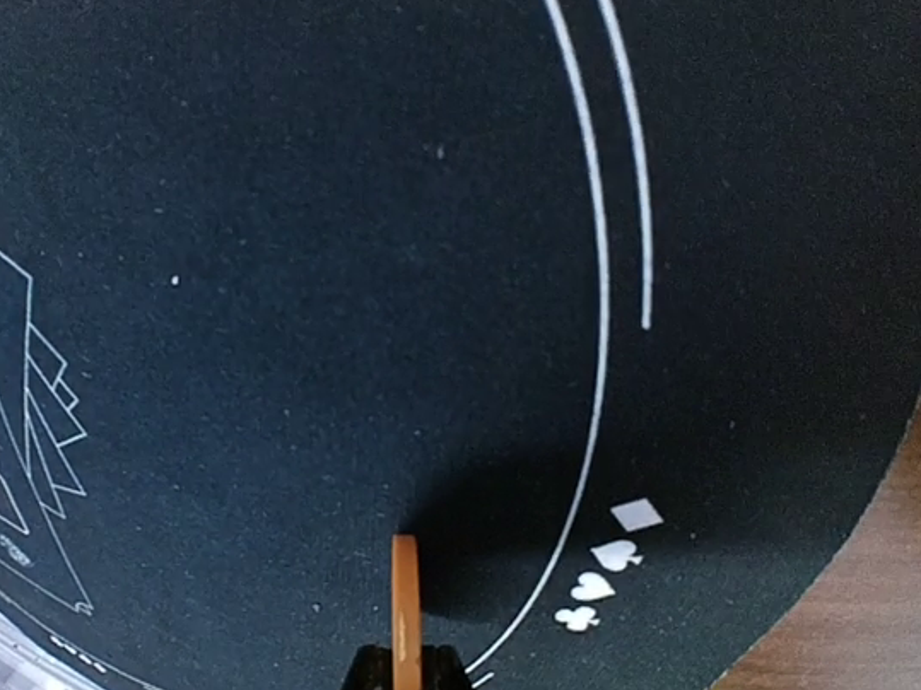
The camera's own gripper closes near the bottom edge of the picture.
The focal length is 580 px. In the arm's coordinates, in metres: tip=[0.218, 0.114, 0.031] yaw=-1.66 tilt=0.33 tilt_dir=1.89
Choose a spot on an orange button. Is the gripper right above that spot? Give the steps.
Orange button: pixel (404, 612)
Spot straight below the gripper: (443, 570)
Gap right in the image ≈ -0.002 m
Gap up in the image ≈ 0.010 m (measured parallel to the ground, though from here the point appears below the landing spot)
Image right, in the arm's axes = (cos(yaw), sin(yaw)) = (cos(-1.66), sin(-1.66)) = (-0.089, -0.996)
Image up, in the arm's axes = (-sin(yaw), cos(yaw)) = (0.996, -0.089)
Move = gap right · image right + gap up · image up = -0.002 · (-0.089, -0.996) + 0.010 · (0.996, -0.089) = (0.010, 0.001) m
New position = tip + move = (0.218, 0.114) + (0.010, 0.001) = (0.228, 0.115) m
Length of the move = √(0.010² + 0.001²) = 0.010 m
Lined up (within 0.02 m)? 0.010 < 0.02, so yes
